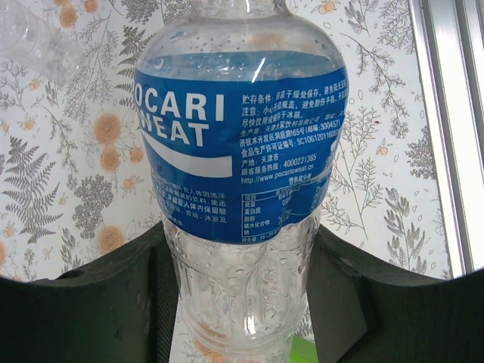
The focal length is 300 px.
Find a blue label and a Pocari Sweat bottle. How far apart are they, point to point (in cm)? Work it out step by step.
Blue label: pixel (239, 151), depth ≈ 6.8 cm
Pocari Sweat bottle: pixel (240, 83), depth ≈ 6.2 cm
Offset in the image plane ≈ 1.4 cm
Depth offset = 6.8 − 6.2 = 0.6 cm
Distance = √(offset in the image plane² + depth offset²) = √(1.4² + 0.6²) = 1.5 cm
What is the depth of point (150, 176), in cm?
36.9
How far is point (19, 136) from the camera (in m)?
0.422
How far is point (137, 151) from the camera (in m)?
0.375
